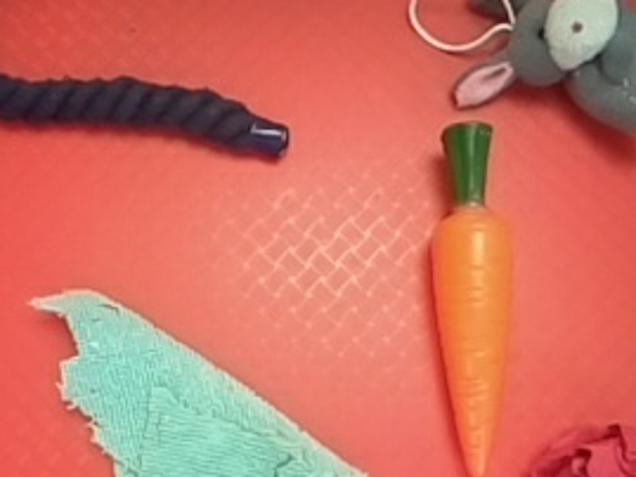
The distance from the camera to point column 22, row 317 comes out to 29.0 centimeters.
By my estimate, point column 69, row 260 is 29.6 centimeters from the camera.
In this image, the depth of point column 192, row 350 is roughly 28.9 centimeters.
Looking through the camera, point column 481, row 464 is about 27.6 centimeters away.
The distance from the camera to point column 138, row 452 comes out to 27.4 centimeters.
